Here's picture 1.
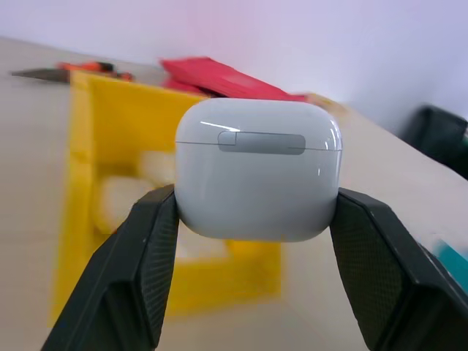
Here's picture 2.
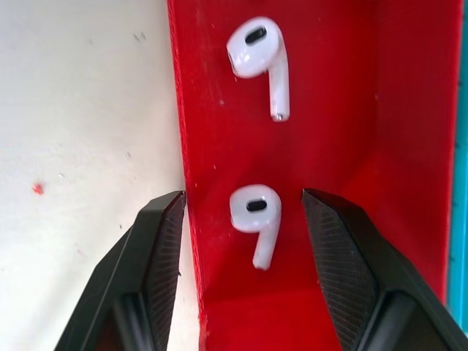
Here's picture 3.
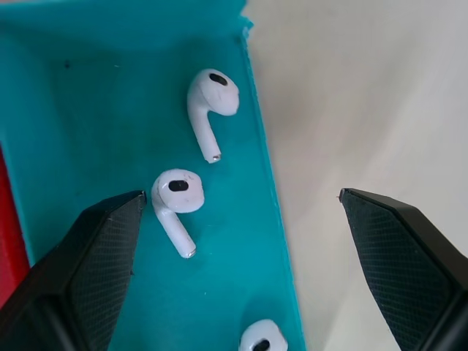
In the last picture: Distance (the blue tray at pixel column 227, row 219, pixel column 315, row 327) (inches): 2.9
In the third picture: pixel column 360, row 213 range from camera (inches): 3.5
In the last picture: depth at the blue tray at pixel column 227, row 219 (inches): 5.4
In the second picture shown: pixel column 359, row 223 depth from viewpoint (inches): 2.8
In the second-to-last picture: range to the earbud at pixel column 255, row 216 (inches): 4.1
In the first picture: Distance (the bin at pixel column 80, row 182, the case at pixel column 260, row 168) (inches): 4.0
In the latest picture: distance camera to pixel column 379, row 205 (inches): 3.1
